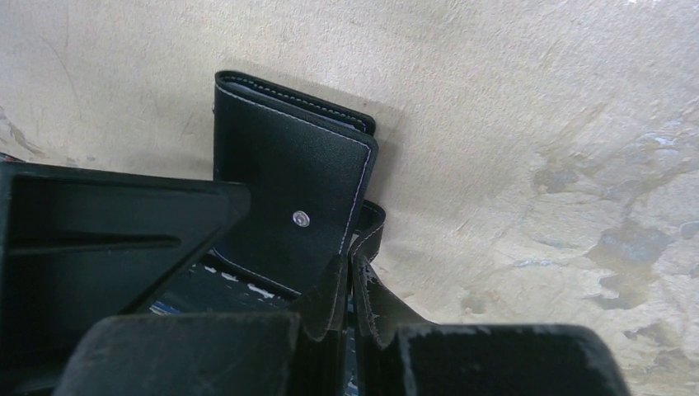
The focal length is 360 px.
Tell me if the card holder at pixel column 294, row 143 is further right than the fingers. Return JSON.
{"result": false}
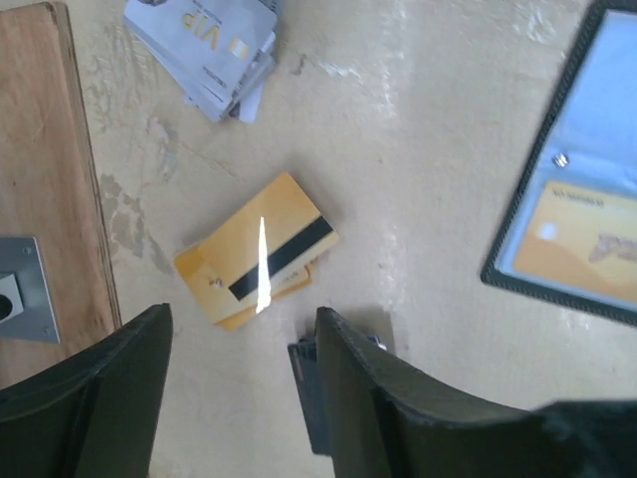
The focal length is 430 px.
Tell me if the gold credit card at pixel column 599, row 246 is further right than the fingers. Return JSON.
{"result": true}
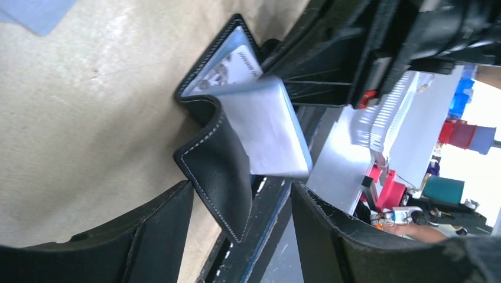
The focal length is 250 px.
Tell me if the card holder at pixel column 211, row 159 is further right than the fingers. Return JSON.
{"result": false}
